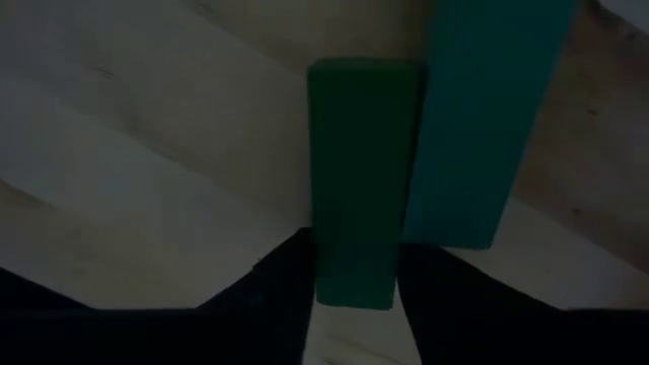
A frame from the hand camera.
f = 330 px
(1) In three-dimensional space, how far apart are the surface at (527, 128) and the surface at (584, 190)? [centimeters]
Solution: I'd say 3.3 centimeters.
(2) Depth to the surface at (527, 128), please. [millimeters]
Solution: Roughly 72 millimeters.
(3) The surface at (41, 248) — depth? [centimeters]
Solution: 12.9 centimeters or so.
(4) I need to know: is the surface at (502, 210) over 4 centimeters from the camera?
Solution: Yep
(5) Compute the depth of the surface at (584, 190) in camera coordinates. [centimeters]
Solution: The surface at (584, 190) sits about 8.7 centimeters away.
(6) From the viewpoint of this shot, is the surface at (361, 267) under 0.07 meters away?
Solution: Nope
